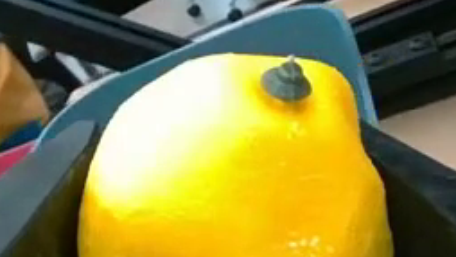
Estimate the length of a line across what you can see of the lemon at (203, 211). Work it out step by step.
True span ≈ 4.2 cm
Opposite edges: (81, 211), (385, 211)
Apparent span = 385 - 81 = 304 px
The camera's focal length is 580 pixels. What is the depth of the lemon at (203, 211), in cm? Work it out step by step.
Depth = focal length * true span / apparent span = 580 * 4.2 / 304 = 8.0 cm
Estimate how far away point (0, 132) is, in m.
1.150
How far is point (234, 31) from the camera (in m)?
0.270
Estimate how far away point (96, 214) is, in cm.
7.9
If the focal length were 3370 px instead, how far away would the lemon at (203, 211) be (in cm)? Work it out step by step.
Depth = focal length * true span / apparent span = 3370 * 4.2 / 304 = 46.6 cm
